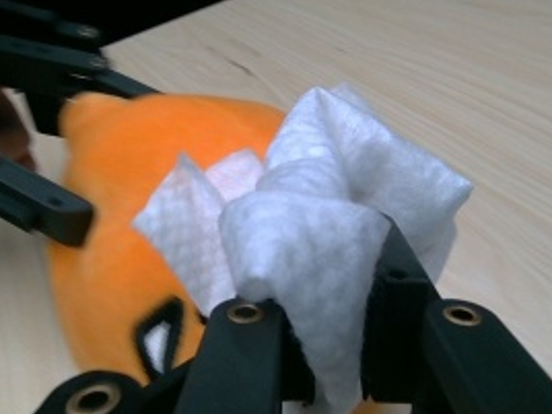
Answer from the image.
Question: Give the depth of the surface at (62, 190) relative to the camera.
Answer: approximately 147 mm

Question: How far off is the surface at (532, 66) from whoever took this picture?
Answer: approximately 334 mm

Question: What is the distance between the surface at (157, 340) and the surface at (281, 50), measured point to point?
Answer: approximately 373 mm

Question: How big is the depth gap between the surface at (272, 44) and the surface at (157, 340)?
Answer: approximately 339 mm

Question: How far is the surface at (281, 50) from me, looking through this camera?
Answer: approximately 428 mm

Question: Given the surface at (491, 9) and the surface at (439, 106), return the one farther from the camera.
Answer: the surface at (491, 9)

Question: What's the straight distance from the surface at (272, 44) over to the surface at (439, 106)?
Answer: approximately 194 mm

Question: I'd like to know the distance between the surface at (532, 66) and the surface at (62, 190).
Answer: approximately 338 mm

